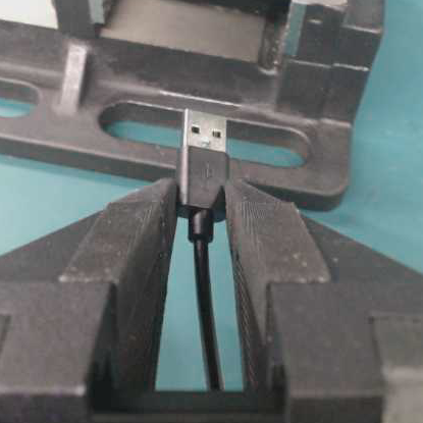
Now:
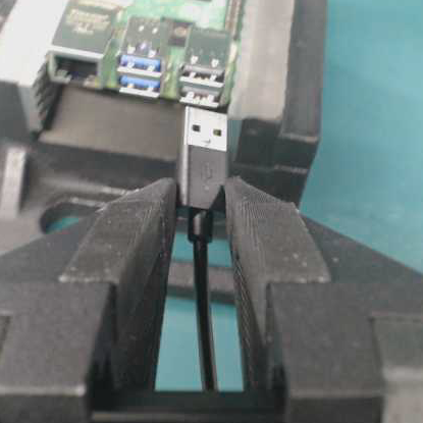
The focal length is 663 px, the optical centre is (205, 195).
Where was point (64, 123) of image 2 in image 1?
[127, 16]
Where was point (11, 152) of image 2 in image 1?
[73, 49]
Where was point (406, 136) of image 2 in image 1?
out of view
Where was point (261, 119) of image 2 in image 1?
[325, 6]
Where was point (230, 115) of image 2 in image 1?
[294, 4]
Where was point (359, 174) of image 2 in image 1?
[417, 94]
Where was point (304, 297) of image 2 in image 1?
on the gripper
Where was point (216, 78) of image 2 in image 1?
out of view
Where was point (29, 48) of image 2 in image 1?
out of view
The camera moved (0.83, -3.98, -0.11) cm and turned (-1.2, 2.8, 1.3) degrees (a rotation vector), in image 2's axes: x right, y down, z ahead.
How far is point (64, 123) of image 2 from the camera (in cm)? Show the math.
In image 1: (127, 16)
Lens distortion: small
Without the rotation = (127, 16) rotated by (1.2, -2.8, -1.3) degrees = (89, 2)
Shift in y = 2 - 123 = -121 px
Pixels from centre = 2 - 195 = -193 px
Depth = (focal length * move down - pixels from centre * move ahead) / shift = (663 * (-3.98) - (-193) * (-0.11)) / (-121) = (-2638.74 - 21.23) / (-121) = -2659.97 / (-121) = 22.0 cm
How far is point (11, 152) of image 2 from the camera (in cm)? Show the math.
In image 1: (73, 49)
Lens distortion: small
Without the rotation = (73, 49) rotated by (1.2, -2.8, -1.3) degrees = (35, 36)
Shift in y = 36 - 152 = -116 px
Pixels from centre = 36 - 195 = -159 px
Depth = (focal length * move down - pixels from centre * move ahead) / shift = (663 * (-3.98) - (-159) * (-0.11)) / (-116) = (-2638.74 - 17.49) / (-116) = -2656.23 / (-116) = 22.9 cm
